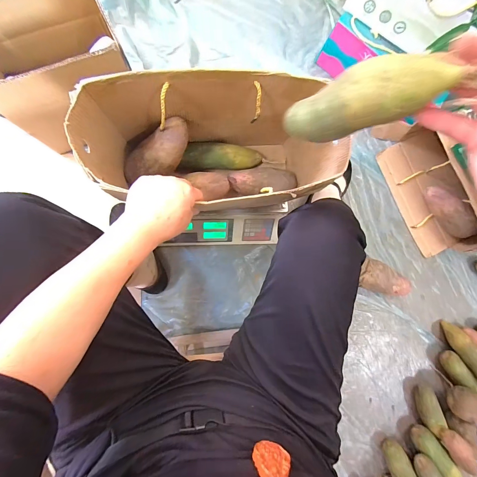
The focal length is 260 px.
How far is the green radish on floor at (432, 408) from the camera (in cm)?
70.3
